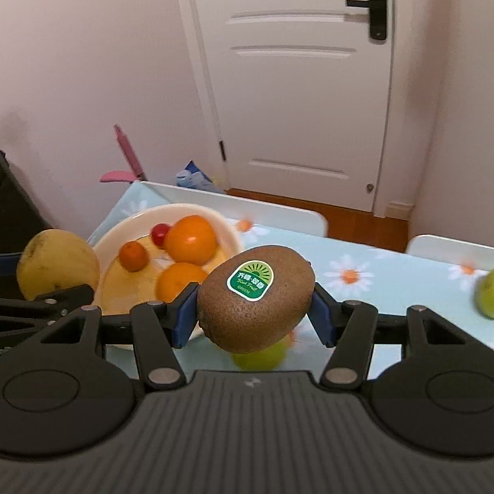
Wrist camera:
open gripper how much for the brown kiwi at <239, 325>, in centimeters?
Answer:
5.5cm
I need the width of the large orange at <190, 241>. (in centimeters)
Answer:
5.5cm
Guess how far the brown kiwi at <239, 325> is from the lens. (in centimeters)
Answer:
11.4cm
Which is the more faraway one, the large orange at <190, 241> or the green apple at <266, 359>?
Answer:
The large orange
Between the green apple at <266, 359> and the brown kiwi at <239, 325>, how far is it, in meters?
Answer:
0.141m
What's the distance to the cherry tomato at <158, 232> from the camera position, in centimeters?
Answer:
36.1cm
